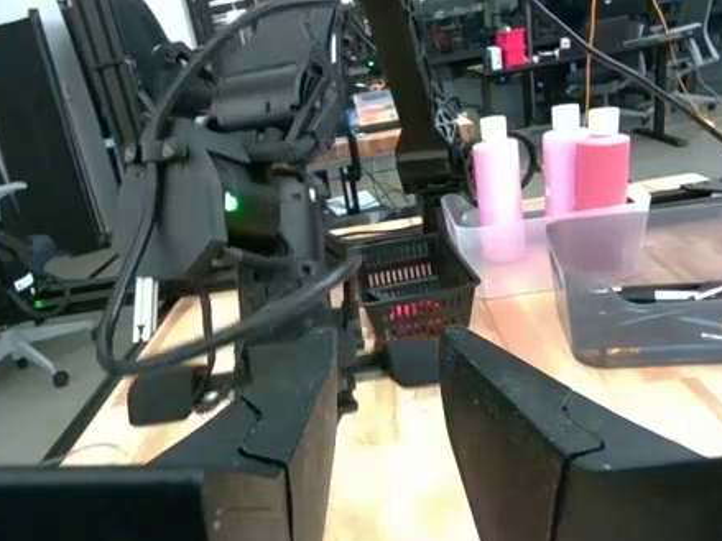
* **nearest pick (the surface at <569, 252>, the surface at <37, 280>):** the surface at <569, 252>
* **the surface at <655, 22> camera distance:** 4.345 m
* **distance from camera to the surface at <439, 454>:** 0.370 m
* **more distant: the surface at <520, 188> or the surface at <188, 393>:** the surface at <520, 188>
* **depth to the surface at <58, 130>:** 3.440 m
